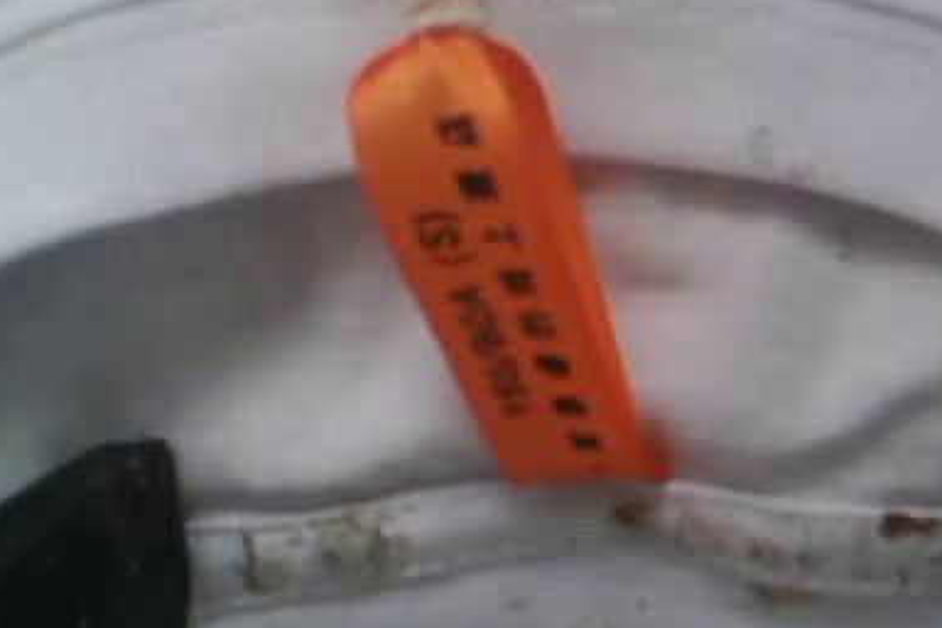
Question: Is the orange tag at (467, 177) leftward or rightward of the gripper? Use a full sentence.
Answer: With respect to the fingers, the orange tag at (467, 177) is located on the left.

